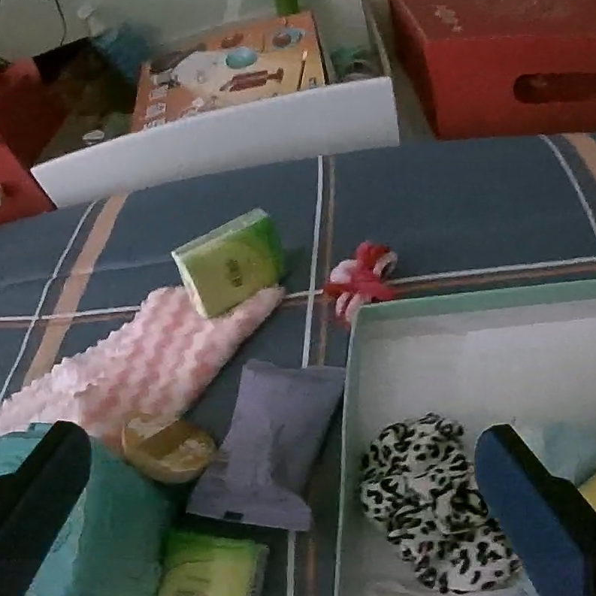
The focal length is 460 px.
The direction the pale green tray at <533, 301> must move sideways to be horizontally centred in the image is left.
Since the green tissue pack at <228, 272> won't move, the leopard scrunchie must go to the left in the image to meet it.
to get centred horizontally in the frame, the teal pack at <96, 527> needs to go right.
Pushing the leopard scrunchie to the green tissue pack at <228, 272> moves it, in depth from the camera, farther
